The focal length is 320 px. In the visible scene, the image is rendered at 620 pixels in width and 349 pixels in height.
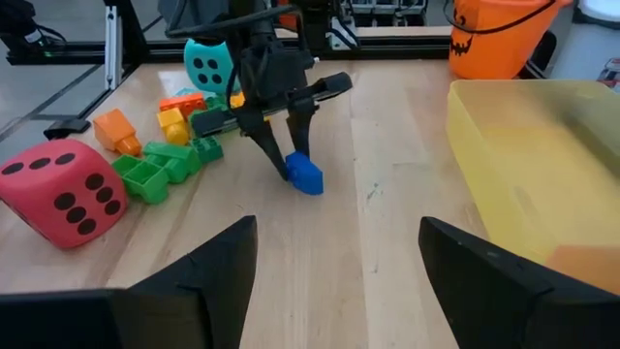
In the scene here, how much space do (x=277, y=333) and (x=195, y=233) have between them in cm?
13.3

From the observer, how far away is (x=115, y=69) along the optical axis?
553 millimetres

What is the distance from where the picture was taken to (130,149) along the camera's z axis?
1.299 feet

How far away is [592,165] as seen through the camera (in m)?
0.362

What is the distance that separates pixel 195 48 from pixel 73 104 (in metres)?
0.245

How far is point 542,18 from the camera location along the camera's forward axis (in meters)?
0.426

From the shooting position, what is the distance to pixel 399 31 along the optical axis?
66.3cm

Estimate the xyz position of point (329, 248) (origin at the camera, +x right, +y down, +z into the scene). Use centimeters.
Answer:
(1.7, 7.0, 30.0)

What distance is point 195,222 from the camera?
1.077 feet

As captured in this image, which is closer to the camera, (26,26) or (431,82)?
(431,82)

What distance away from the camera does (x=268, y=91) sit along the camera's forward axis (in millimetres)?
290

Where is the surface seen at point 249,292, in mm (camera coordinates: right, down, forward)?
(-19, 35, 94)

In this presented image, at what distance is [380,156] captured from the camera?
15.51 inches

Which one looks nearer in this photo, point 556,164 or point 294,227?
point 294,227

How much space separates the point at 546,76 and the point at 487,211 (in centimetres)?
35.1

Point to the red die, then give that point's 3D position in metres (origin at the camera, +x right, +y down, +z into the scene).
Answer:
(60, 194), at (-0.220, 0.016, 0.271)

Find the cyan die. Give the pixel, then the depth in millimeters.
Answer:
(206, 63), 486 millimeters

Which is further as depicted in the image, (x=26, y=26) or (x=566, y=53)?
(x=566, y=53)

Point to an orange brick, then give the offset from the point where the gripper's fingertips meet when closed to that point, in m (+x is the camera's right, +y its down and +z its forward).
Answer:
[116,129], offset (-0.252, -0.076, 0.276)

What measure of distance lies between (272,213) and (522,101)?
1.158 feet

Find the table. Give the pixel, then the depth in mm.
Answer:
[387,194], 347 mm
